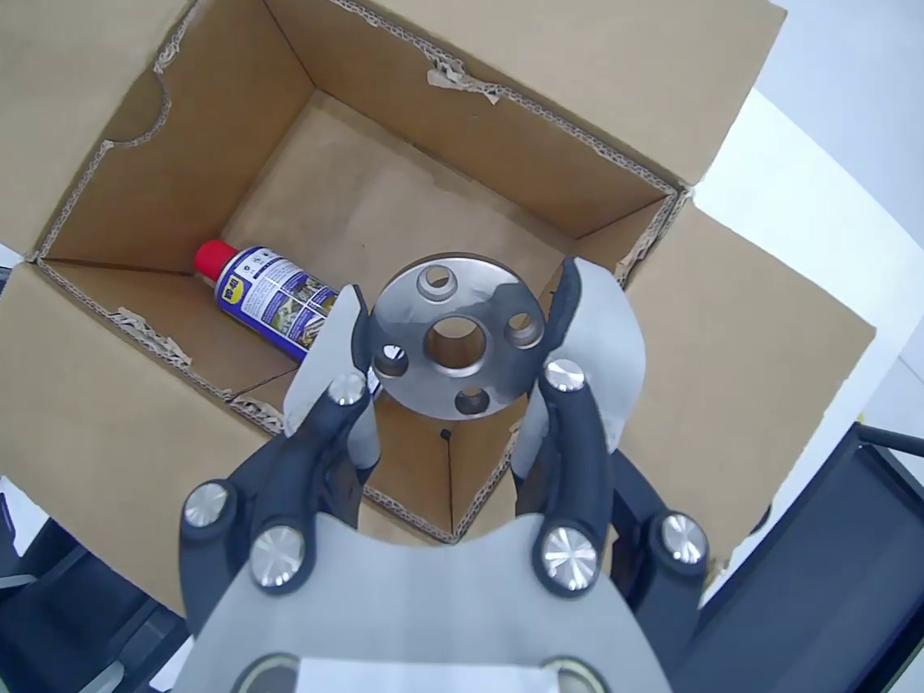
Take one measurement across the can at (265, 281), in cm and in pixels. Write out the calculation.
True size ≈ 6.1 cm
Edge pixels: (240, 321), (282, 256)
Apparent size = sqrt((282 - 240)^2 + (321 - 256)^2) = 77 px
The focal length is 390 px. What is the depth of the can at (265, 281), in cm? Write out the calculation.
Distance = focal length * true size / apparent size = 390 * 6.1 / 77 = 30.9 cm
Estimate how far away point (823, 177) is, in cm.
35.4
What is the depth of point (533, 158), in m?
0.261
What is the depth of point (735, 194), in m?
0.358
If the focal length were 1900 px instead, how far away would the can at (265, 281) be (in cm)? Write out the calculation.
Distance = focal length * true size / apparent size = 1900 * 6.1 / 77 = 150.5 cm
